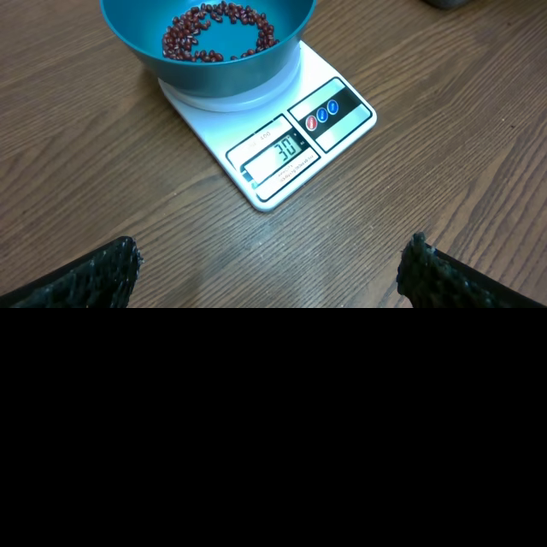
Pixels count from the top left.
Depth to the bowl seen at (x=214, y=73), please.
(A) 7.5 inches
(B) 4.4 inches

(A) 7.5 inches

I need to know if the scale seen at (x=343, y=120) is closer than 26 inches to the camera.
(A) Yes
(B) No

(A) Yes

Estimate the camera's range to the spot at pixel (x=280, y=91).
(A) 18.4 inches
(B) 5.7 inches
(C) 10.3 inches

(C) 10.3 inches

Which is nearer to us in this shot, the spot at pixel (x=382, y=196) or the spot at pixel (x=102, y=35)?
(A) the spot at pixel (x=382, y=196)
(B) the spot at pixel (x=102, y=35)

(A) the spot at pixel (x=382, y=196)

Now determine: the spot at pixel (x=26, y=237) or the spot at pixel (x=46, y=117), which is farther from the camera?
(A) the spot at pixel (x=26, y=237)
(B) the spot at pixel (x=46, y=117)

(B) the spot at pixel (x=46, y=117)

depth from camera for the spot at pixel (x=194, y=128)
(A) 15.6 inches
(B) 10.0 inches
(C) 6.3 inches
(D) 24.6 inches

(B) 10.0 inches

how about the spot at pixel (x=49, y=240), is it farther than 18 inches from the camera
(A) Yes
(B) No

(B) No

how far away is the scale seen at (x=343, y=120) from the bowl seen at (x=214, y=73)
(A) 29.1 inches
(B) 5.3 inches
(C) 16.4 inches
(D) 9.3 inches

(B) 5.3 inches

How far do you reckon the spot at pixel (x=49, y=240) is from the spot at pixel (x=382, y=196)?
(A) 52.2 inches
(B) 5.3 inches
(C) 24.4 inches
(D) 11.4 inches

(D) 11.4 inches

